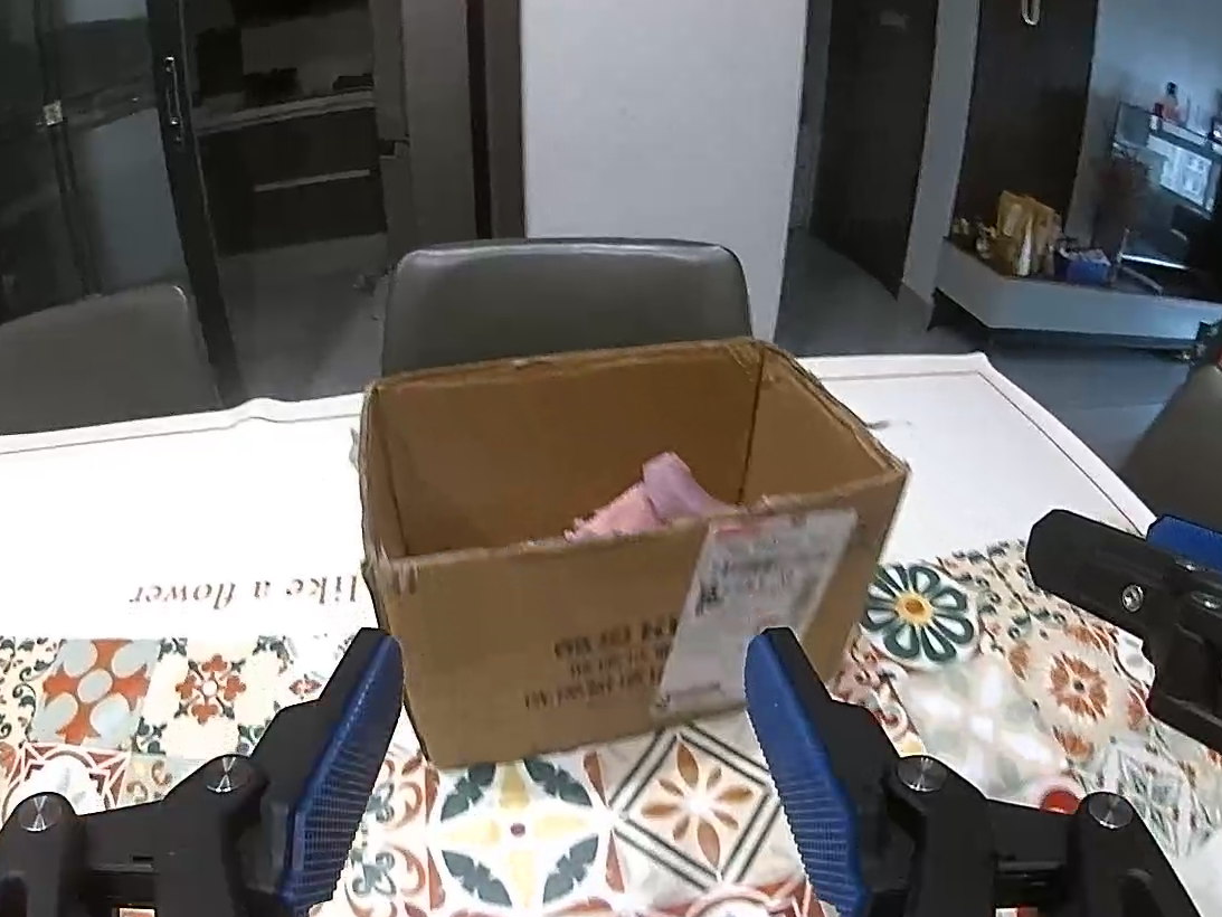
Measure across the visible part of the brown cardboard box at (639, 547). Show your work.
Real span ~ 19.9 cm
Endpoints: (613, 351), (663, 723)
Span in the image = sqrt((663 - 613)**2 + (723 - 351)**2) = 375 px
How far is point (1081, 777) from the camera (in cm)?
29.1
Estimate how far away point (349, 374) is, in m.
2.115
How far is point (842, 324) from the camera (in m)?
2.471
